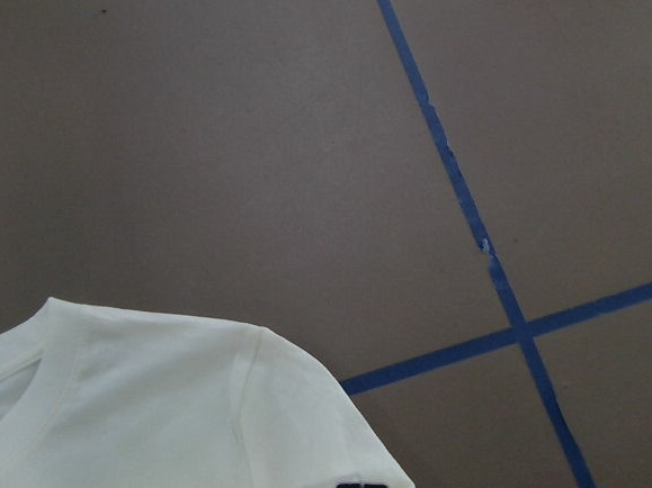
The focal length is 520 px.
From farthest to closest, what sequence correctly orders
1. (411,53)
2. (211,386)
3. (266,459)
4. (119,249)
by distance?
(411,53), (119,249), (211,386), (266,459)

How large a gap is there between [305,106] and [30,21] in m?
0.225

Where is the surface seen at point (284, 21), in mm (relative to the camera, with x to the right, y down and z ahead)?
(-32, -173, 401)

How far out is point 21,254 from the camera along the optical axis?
0.336 meters

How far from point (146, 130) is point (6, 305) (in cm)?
14.7

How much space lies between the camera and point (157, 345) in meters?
0.318

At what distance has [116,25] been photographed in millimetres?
396

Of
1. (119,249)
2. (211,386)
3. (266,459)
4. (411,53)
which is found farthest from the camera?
(411,53)

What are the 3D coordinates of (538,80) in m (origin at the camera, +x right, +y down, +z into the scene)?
(0.160, -0.123, 0.390)

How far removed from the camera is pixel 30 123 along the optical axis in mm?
367

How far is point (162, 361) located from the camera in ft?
1.036

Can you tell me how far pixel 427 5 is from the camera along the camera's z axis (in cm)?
41.0

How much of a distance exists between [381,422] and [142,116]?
0.264 metres

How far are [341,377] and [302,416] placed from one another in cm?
3.9

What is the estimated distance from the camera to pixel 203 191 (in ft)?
1.161

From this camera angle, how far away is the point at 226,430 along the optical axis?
0.299 m

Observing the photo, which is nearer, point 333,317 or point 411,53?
point 333,317

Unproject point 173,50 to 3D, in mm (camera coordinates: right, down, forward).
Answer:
(-115, -147, 390)

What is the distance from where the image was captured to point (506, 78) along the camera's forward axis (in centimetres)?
39.0

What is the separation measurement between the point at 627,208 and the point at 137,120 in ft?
1.141

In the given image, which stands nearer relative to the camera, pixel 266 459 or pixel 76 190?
pixel 266 459

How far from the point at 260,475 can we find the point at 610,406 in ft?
0.693

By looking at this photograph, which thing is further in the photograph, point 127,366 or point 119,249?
point 119,249
